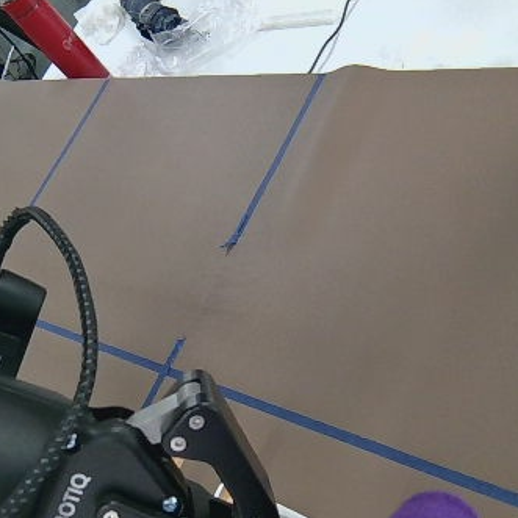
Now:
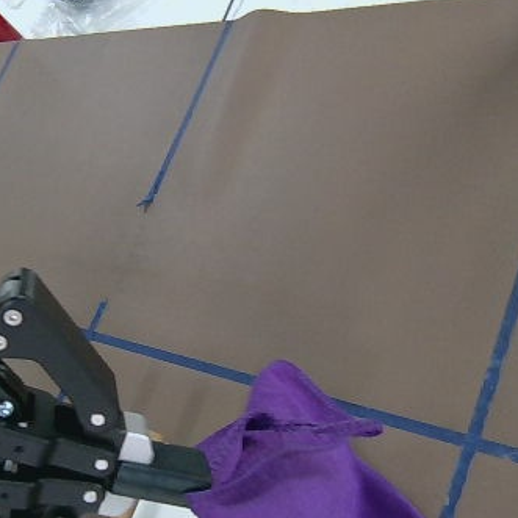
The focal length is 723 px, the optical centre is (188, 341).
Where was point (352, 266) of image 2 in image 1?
[439, 326]
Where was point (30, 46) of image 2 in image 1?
[120, 84]
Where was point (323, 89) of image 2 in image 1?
[415, 148]
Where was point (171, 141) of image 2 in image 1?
[257, 187]
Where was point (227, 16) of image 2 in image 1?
[315, 67]
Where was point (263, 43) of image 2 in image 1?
[356, 97]
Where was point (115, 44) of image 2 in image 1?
[205, 88]
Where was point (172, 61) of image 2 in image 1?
[262, 109]
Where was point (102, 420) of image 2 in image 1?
moved
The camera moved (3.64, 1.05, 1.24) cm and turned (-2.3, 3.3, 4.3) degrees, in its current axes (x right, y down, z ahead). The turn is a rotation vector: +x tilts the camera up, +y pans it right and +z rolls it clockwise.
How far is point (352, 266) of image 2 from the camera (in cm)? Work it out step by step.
Match in image 1: (439, 326)
Lens distortion: small
Without the rotation = (439, 326) rotated by (2.3, -3.3, -4.3) degrees = (391, 281)
Parallax in x = 391 - 352 = 39 px
Pixels from centre = 391 - 188 = 203 px
Depth = (focal length * move right - pixels from centre * move ahead) / parallax = (723 * 3.64 - 203 * 1.24) / 39 = (2631.72 - 251.72) / 39 = 2380 / 39 = 61.0 cm
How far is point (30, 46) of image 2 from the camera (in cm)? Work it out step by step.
Match in image 1: (120, 84)
Lens distortion: small
Without the rotation = (120, 84) rotated by (2.3, -3.3, -4.3) degrees = (56, 56)
Parallax in x = 56 - 30 = 26 px
Pixels from centre = 56 - 188 = -132 px
Depth = (focal length * move right - pixels from centre * move ahead) / parallax = (723 * 3.64 - (-132) * 1.24) / 26 = (2631.72 - (-163.68)) / 26 = 2795.4 / 26 = 107.5 cm
